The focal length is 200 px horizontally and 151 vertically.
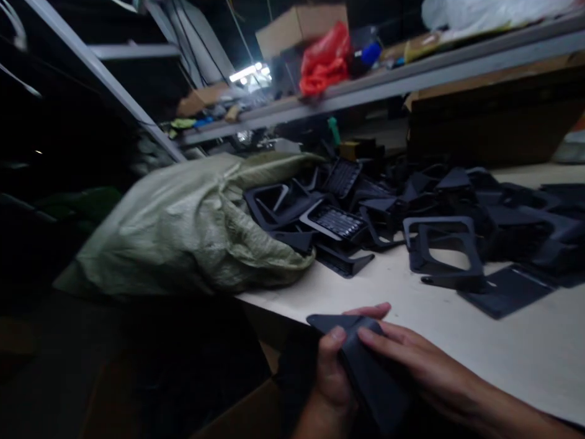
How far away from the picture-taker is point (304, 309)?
1.395 ft

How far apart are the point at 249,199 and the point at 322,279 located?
0.32m

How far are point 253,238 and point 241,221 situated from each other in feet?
0.16

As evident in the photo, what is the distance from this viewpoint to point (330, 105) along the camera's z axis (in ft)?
1.40

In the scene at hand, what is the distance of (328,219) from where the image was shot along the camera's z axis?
1.695ft

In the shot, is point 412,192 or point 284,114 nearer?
point 284,114

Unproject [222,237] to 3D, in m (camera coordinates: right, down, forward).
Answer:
(-0.158, 0.053, 0.450)

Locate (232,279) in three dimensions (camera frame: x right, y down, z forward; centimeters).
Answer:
(-14.2, 18.9, 46.6)

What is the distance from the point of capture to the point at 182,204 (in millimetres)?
430

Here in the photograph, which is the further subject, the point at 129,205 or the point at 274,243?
the point at 129,205

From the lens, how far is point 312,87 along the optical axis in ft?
1.34

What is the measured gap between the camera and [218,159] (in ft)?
2.25

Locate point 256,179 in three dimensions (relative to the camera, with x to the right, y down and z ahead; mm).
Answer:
(-85, -124, 467)

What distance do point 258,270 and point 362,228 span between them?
11.20 inches

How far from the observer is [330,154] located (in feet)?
3.45

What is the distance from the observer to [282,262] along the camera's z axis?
43.4 centimetres

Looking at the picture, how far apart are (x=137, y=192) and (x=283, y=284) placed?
0.49 meters

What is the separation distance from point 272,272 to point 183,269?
0.658 feet

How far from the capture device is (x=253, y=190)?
47.4 centimetres

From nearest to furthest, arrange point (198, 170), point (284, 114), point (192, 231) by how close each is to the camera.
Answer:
point (192, 231)
point (284, 114)
point (198, 170)

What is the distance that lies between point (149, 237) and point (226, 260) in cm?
17.5

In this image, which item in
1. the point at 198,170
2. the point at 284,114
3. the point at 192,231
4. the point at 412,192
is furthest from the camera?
the point at 198,170

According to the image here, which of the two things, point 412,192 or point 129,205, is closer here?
point 129,205
